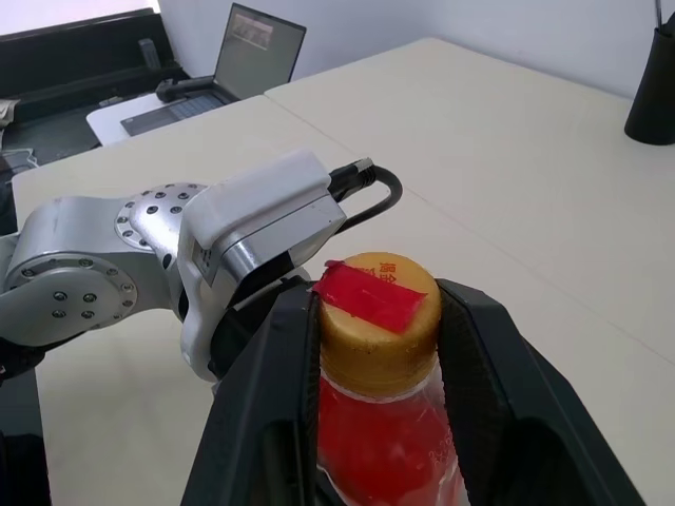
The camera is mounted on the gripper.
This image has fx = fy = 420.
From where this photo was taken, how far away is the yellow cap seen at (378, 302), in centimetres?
It's roughly 8.8 cm from the lens.
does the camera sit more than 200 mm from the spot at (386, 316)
no
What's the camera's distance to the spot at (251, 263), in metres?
Roughly 0.112 m from the viewpoint.
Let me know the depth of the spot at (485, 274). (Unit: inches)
It's roughly 14.6 in from the lens.
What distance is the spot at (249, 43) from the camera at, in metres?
Maybe 0.964 m.
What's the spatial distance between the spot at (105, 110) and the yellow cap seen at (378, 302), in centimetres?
Around 121.2 cm.
